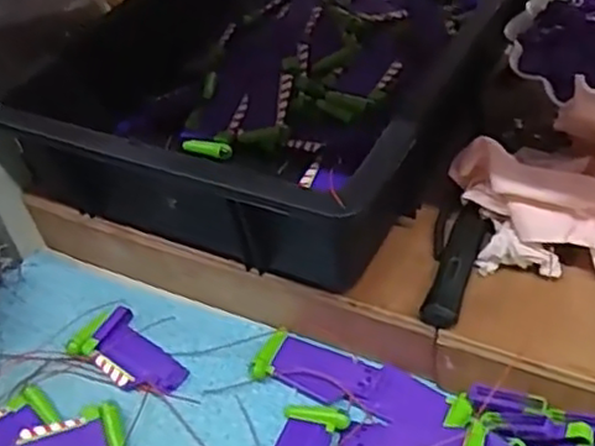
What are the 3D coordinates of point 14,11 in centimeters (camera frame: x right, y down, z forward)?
(-25.5, -19.1, 65.8)

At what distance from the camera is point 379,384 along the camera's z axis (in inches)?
19.37

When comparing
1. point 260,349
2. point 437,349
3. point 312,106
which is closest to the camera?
point 437,349

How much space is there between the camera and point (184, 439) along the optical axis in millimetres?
491

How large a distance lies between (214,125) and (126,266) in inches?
5.27

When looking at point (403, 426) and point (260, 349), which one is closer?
point (403, 426)

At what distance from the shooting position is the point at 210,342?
1.766 ft

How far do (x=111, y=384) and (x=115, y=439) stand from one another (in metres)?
0.046

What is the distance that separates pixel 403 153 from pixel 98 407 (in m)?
0.263

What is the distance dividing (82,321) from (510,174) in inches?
12.90

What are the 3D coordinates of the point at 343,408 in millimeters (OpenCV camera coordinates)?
(30, 118, 483)

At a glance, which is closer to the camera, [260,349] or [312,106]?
[260,349]

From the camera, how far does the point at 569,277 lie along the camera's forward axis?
1.540 feet

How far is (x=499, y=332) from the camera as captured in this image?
45.2 cm

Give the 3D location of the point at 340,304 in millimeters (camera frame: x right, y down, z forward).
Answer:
(28, 53, 484)

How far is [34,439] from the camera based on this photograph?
1.606 feet

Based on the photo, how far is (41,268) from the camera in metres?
0.620

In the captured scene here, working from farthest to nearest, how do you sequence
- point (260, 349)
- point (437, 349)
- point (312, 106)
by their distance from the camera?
point (312, 106), point (260, 349), point (437, 349)

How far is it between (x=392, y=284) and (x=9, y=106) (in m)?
0.302

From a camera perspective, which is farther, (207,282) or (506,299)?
(207,282)

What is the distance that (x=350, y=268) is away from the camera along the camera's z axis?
1.561 feet

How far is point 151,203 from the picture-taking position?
51.0cm

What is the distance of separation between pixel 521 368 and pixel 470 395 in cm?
4.7
